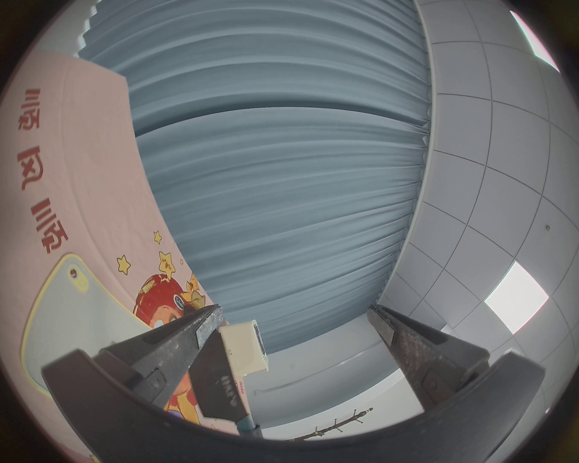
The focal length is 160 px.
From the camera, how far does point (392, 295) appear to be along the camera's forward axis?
2.30 m

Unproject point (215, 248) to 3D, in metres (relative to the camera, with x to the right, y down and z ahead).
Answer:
(-0.531, 0.125, 1.063)

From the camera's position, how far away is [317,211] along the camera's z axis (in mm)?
1201

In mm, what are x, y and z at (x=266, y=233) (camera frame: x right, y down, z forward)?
(-168, 19, 1143)

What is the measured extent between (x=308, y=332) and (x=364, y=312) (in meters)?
1.25

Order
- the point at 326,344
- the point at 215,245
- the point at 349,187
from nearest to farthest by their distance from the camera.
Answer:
the point at 215,245, the point at 349,187, the point at 326,344

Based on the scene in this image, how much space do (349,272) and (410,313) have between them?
4.851 feet

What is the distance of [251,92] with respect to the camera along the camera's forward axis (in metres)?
0.62

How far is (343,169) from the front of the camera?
1.08 m

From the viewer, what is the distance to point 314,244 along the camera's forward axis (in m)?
1.35

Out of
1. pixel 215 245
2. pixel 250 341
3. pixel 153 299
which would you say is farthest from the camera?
pixel 215 245

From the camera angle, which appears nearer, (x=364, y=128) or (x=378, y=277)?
(x=364, y=128)

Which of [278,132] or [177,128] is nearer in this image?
[177,128]

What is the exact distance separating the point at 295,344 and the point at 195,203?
2762 millimetres

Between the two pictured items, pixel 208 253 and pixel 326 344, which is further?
pixel 326 344

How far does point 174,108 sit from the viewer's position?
20.78 inches

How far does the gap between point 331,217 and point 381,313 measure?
124.3 cm

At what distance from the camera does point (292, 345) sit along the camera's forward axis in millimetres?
2397

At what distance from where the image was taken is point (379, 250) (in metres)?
1.78

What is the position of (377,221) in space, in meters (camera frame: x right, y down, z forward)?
(0.915, -0.104, 1.494)

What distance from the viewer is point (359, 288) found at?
2.08 metres

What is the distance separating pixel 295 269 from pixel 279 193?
0.73 metres

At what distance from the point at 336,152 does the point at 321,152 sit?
0.388 feet
